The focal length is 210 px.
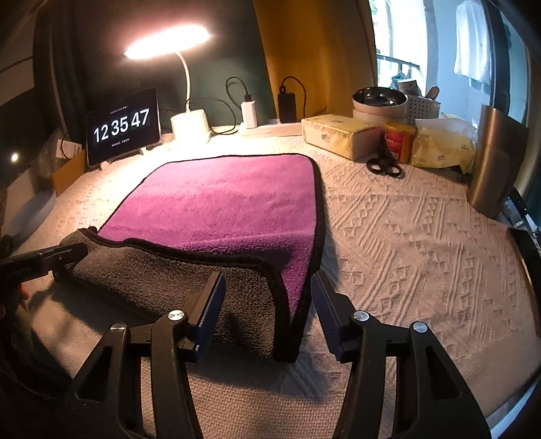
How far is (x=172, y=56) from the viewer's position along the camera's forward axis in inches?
14.48

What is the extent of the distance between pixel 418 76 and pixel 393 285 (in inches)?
93.35

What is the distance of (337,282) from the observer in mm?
152

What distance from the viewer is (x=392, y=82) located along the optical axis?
340 mm

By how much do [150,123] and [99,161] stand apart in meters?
0.186

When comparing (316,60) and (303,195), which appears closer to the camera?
(303,195)

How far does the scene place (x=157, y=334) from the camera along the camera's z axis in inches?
2.39

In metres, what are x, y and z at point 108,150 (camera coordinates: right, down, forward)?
(-0.443, -0.195, 0.427)

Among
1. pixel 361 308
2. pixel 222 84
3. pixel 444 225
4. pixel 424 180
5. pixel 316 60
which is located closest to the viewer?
pixel 361 308

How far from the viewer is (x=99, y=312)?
0.440 feet

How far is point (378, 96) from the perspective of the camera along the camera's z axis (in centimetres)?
33.7

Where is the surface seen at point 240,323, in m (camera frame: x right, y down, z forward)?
(-0.017, 0.062, 0.114)

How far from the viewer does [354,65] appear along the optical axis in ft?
1.106

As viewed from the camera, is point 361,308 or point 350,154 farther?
point 350,154

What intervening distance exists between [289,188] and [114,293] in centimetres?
21.9

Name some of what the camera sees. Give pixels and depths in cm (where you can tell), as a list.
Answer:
- bowl (379,101): 33.6 cm
- tissue box (338,135): 30.2 cm
- metal cup (495,169)

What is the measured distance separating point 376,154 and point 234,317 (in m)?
0.339

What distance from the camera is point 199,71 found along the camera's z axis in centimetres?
39.3
